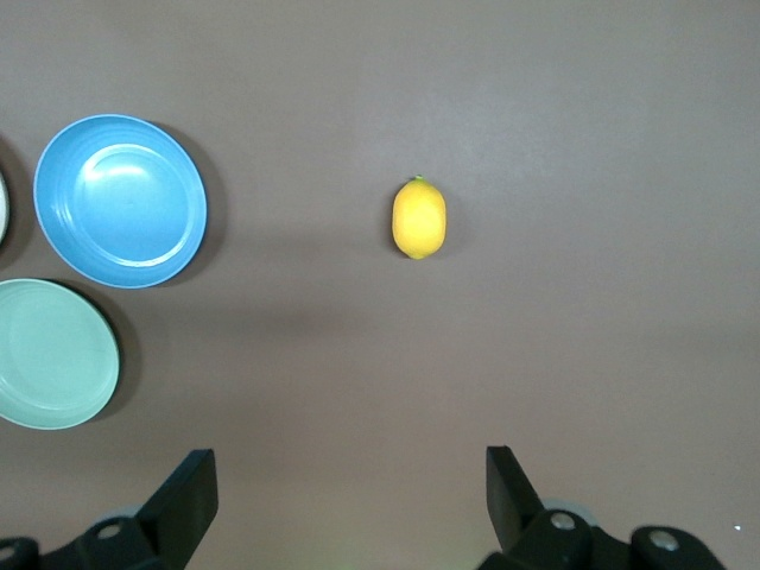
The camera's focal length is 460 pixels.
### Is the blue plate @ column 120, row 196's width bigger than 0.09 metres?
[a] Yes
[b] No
[a]

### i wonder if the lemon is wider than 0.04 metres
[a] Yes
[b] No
[a]

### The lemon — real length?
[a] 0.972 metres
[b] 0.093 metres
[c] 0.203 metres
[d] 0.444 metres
[b]

